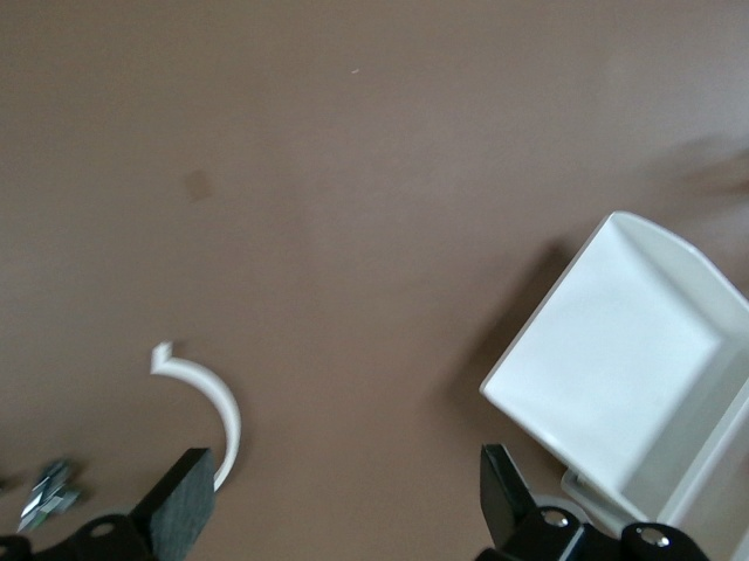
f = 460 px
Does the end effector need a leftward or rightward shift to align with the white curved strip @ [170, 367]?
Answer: left
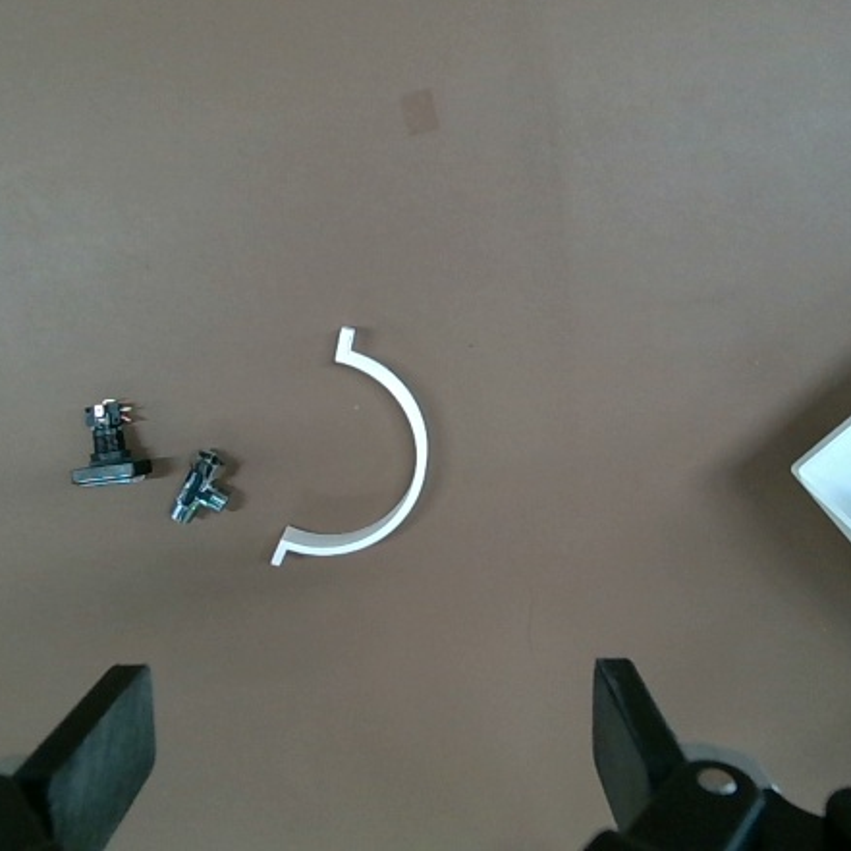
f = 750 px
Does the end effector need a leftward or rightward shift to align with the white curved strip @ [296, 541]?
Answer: left
